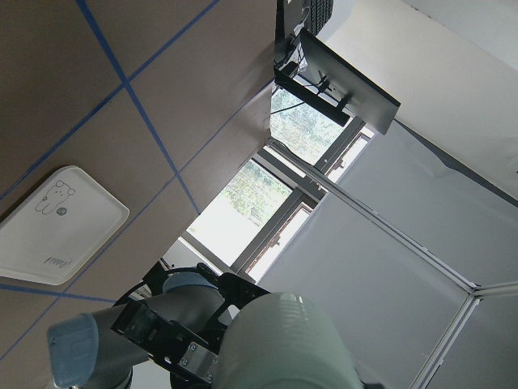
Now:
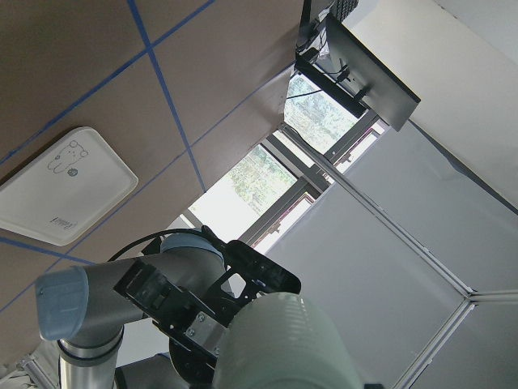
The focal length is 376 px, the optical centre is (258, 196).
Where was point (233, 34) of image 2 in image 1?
[209, 59]
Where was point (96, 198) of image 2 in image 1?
[89, 233]
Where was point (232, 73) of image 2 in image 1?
[213, 96]
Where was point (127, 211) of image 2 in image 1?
[122, 242]
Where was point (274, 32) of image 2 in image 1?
[250, 52]
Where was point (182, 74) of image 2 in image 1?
[162, 104]
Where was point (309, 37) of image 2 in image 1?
[286, 52]
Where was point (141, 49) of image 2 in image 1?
[117, 84]
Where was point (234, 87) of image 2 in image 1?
[216, 110]
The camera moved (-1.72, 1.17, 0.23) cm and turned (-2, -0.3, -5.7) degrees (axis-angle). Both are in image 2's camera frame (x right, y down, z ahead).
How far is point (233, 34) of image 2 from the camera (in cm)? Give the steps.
Match in image 1: (209, 59)
Lens distortion: small
Corrected for the turn = (209, 59) rotated by (2, 0.3, 5.7) degrees = (225, 40)
Disparity in x = 225 - 233 = -8 px, too small to triangulate
Depth ≈ 74.8 cm
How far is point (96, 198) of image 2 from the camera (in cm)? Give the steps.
Match in image 1: (89, 233)
Lens distortion: small
Corrected for the turn = (89, 233) rotated by (2, 0.3, 5.7) degrees = (90, 203)
Disparity in x = 90 - 96 = -6 px, too small to triangulate
Depth ≈ 81.6 cm
